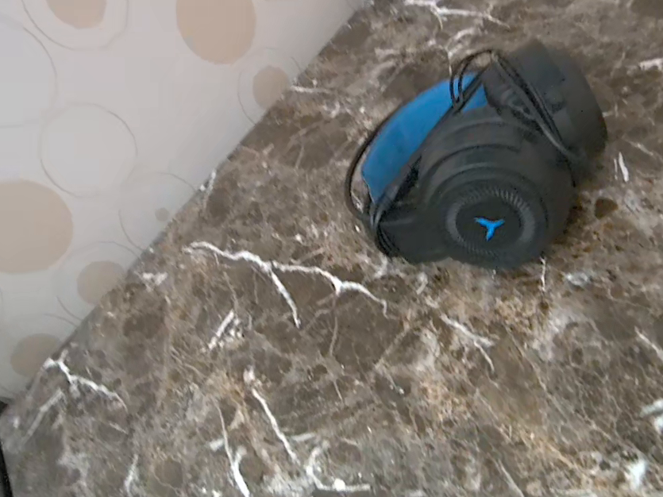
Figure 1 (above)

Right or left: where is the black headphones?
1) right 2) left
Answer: 1
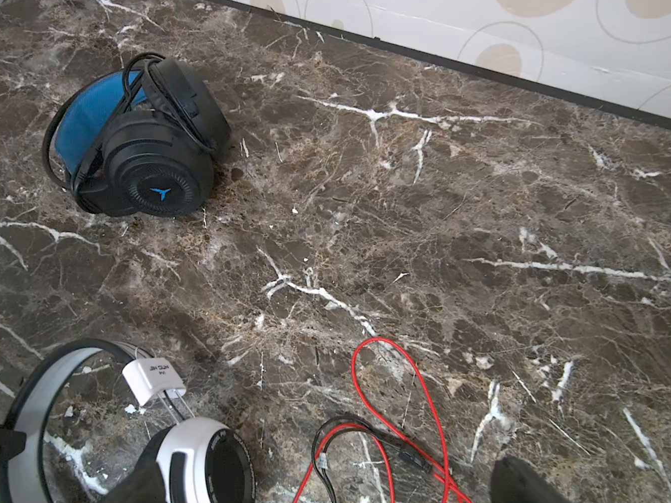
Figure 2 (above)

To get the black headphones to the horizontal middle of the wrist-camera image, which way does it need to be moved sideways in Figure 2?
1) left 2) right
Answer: 2
